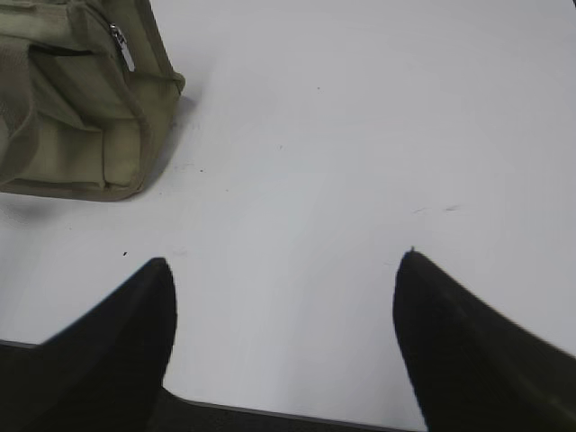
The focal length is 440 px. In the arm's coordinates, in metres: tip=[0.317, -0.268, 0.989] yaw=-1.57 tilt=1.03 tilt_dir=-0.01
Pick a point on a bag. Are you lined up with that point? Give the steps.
Bag: at (81, 135)
Spot straight below the gripper: (271, 427)
Error right in the picture ≈ -0.169 m
Error up in the picture ≈ 0.224 m
Picture right, in the arm's axes = (cos(yaw), sin(yaw)) = (cos(-1.57), sin(-1.57)) = (0.001, -1.000)
Picture up, in the arm's axes = (-sin(yaw), cos(yaw)) = (1.000, 0.001)
Move = error right × picture right + error up × picture up = -0.169 × (0.001, -1.000) + 0.224 × (1.000, 0.001) = (0.224, 0.169) m
Target = tip + move = (0.317, -0.268) + (0.224, 0.169) = (0.541, -0.099) m
Length of the move = √(0.224² + 0.169²) = 0.281 m
Lined up (within 0.02 m)? 0.281 ≥ 0.02, so no
